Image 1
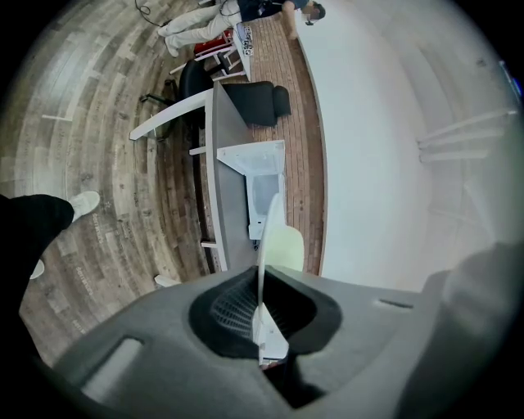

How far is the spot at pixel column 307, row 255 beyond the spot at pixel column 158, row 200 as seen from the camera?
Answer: 46.9 cm
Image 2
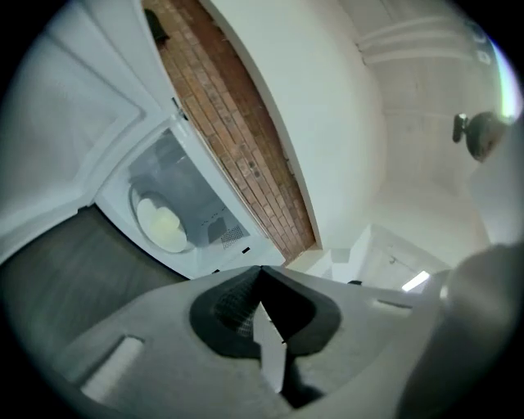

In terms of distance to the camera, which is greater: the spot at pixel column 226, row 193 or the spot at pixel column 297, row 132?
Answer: The spot at pixel column 297, row 132
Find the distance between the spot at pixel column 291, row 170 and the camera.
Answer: 85.4 cm
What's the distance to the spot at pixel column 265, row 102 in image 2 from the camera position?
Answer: 56.5 cm
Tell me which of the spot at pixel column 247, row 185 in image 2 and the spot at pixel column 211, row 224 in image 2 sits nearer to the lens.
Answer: The spot at pixel column 211, row 224 in image 2
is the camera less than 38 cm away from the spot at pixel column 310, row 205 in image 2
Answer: No
